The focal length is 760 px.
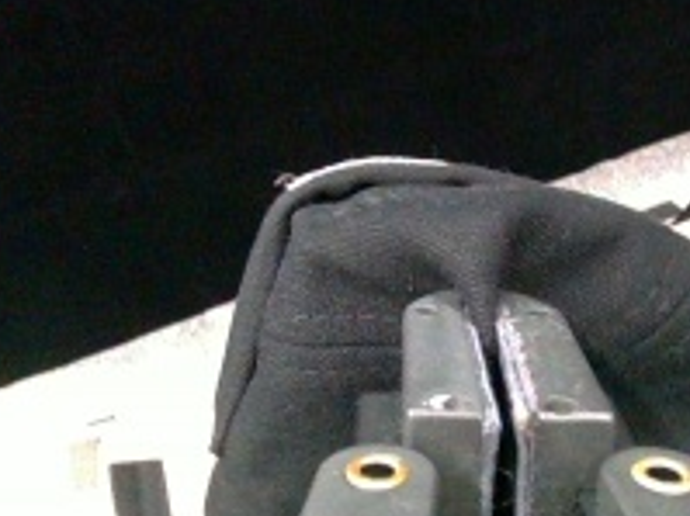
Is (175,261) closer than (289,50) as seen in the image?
No

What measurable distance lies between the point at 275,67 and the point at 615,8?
0.52m

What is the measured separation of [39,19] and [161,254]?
385 mm

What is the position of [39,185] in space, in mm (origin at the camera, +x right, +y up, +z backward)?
(-412, 98, -1061)

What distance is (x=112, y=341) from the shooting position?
4.169ft

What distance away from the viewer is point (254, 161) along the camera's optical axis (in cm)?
112.4

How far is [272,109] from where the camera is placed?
1.08m

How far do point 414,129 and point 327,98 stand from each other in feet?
0.49

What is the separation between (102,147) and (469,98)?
536 mm

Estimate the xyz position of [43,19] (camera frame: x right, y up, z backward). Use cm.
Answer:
(-35.4, 28.2, -93.0)

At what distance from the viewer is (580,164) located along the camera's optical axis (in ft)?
4.24

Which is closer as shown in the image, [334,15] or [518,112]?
[334,15]

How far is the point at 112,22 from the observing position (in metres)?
0.95

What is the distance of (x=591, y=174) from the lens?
134.6 cm

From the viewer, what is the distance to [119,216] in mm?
1124

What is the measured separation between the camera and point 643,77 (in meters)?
1.21

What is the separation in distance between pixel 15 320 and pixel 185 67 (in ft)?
1.62

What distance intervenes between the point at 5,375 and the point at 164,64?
606 millimetres

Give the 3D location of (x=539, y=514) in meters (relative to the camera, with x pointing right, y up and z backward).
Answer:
(0.021, -0.027, -0.077)

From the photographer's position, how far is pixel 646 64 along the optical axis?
119.3 cm

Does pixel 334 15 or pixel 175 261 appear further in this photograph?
pixel 175 261
